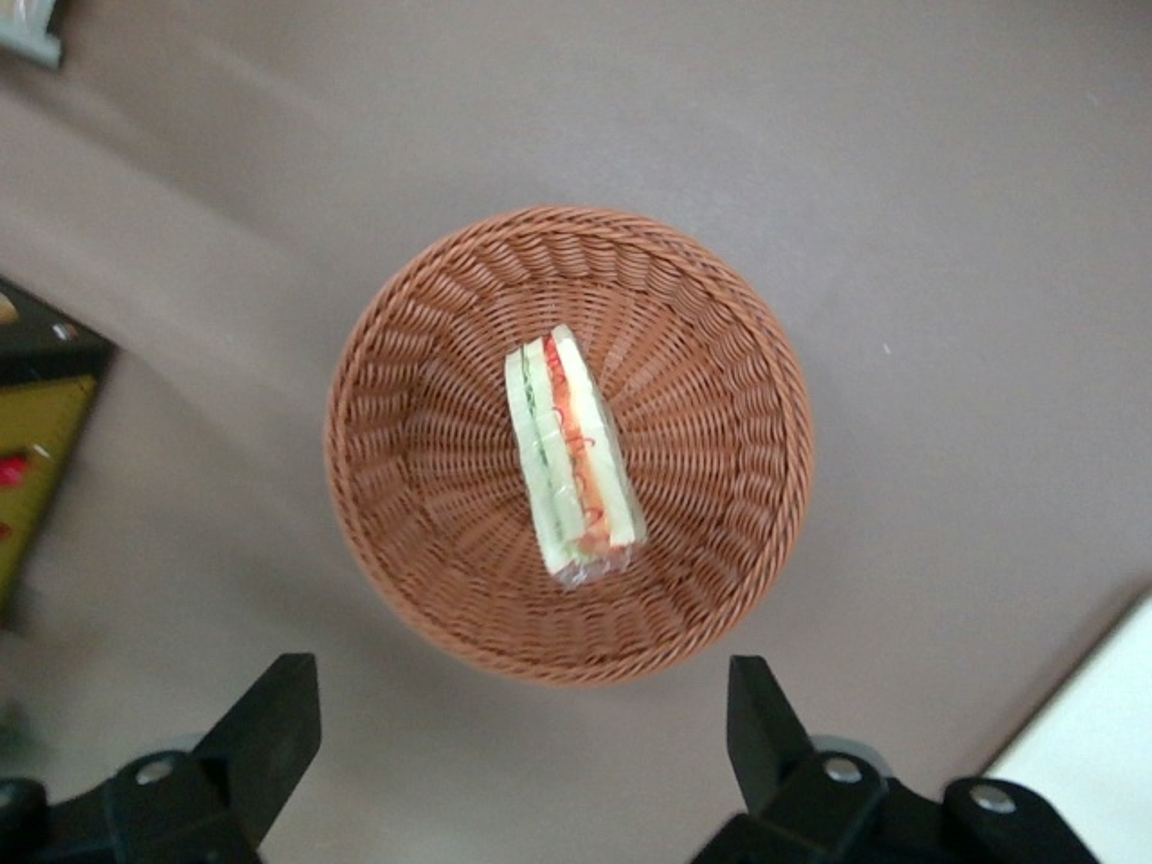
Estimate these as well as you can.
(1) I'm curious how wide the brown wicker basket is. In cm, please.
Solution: Edge to edge, the brown wicker basket spans 29.0 centimetres.
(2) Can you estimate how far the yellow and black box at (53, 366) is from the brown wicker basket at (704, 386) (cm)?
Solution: The distance separating the brown wicker basket at (704, 386) and the yellow and black box at (53, 366) is roughly 40.1 centimetres.
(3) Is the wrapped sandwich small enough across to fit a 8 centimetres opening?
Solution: yep
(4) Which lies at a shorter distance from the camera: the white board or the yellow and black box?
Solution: Between the white board and the yellow and black box, the one more in the foreground is the yellow and black box.
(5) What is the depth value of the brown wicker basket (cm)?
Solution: The brown wicker basket has a depth from the camera of 44.1 centimetres.
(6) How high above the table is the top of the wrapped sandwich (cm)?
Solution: Measured up from the table, the highest point of the wrapped sandwich is at 12.9 centimetres.
